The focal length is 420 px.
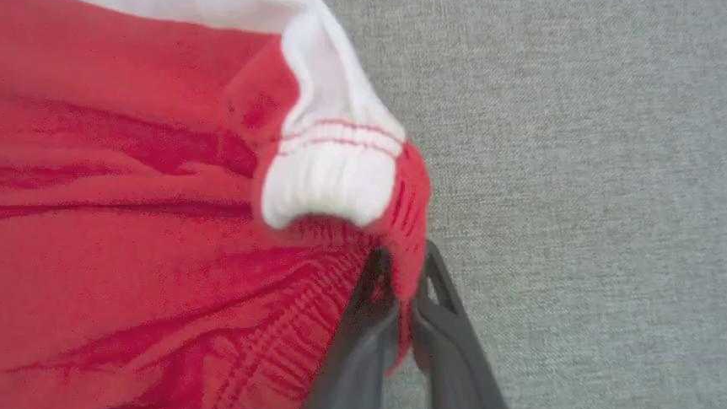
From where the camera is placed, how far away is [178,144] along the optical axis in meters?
0.142

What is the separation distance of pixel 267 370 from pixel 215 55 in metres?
0.101

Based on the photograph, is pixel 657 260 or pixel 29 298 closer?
pixel 657 260

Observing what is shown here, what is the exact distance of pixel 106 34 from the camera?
150 millimetres

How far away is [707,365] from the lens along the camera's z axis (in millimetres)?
113

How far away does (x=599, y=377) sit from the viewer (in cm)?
11.6

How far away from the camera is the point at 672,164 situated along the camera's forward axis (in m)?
0.124

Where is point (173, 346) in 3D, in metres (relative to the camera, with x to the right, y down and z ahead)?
(-0.059, 0.044, 0.132)

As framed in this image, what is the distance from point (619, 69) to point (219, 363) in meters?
0.157

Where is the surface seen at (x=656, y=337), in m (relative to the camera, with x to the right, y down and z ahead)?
(0.087, 0.039, 0.116)

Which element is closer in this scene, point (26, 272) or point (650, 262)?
point (650, 262)

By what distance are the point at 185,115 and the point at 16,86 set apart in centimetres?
6.6

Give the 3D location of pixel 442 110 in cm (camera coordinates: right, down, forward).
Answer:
(2.6, -3.1, 13.4)

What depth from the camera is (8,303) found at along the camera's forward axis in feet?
0.464

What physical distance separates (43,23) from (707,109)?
232 mm

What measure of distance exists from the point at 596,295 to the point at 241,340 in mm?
108

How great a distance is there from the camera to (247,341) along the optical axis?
0.417 ft

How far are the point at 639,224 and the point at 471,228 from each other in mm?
51

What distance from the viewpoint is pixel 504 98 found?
13.3 cm

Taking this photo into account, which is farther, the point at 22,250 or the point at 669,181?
the point at 22,250

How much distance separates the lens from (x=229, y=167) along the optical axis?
0.137m
